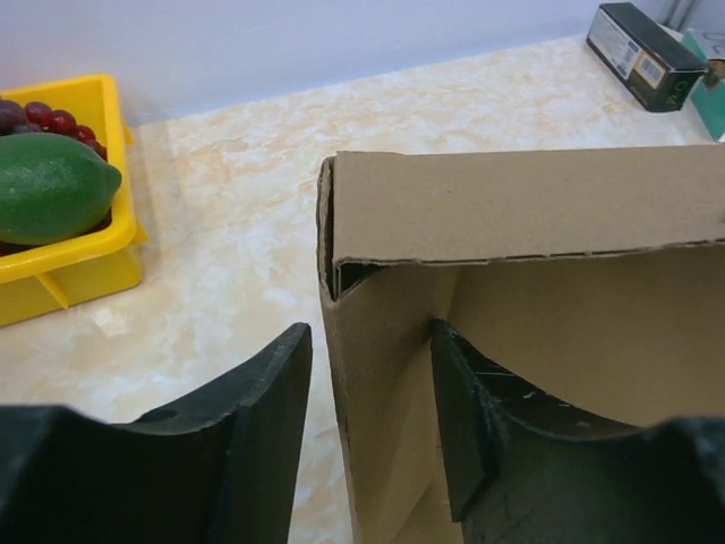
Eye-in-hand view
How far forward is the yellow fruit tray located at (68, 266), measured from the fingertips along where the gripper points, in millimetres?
105 millimetres
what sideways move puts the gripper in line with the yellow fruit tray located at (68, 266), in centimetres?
left: 19.9 centimetres
